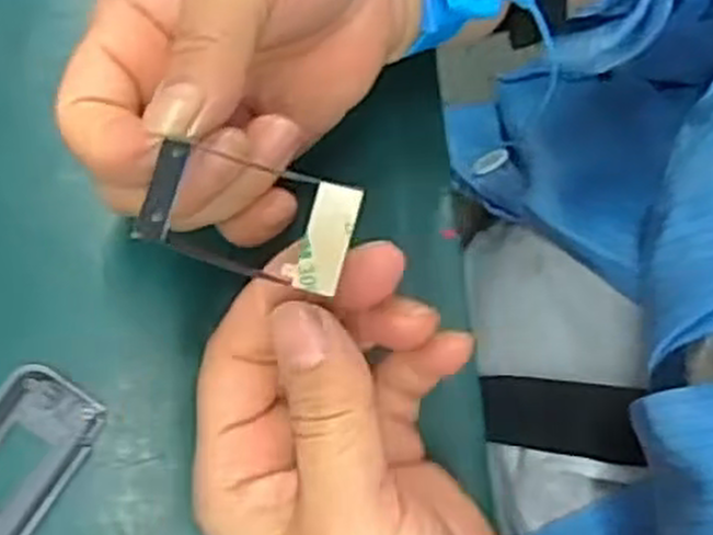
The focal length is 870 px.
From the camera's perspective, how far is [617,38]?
0.339 metres

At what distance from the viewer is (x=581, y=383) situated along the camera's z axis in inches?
14.94

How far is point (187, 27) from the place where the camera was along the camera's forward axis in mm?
231

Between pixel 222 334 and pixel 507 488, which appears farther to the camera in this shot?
pixel 507 488

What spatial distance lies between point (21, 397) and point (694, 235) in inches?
8.91

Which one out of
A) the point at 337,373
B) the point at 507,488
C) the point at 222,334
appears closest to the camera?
the point at 337,373

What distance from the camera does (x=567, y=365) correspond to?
0.389 metres

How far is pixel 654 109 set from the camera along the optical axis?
453 millimetres

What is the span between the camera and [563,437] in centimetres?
38.5

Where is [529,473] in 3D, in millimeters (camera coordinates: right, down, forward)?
(75, 92, 401)

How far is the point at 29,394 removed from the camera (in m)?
0.298

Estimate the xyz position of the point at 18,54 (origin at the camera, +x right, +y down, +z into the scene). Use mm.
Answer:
(-133, -84, 331)

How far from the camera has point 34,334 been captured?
1.008ft

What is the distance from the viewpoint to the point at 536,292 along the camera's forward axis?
1.385 feet

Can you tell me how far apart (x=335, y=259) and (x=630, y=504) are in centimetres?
21.4

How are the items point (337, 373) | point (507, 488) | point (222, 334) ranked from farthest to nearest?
point (507, 488) > point (222, 334) > point (337, 373)

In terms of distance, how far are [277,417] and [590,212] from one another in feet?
0.754

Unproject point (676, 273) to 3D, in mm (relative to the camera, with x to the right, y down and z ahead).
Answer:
(95, 3, 287)

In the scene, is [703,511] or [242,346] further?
[703,511]

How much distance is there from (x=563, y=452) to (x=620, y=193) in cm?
11.9

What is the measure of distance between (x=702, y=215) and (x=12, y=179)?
0.234 metres

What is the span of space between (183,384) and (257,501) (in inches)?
3.96
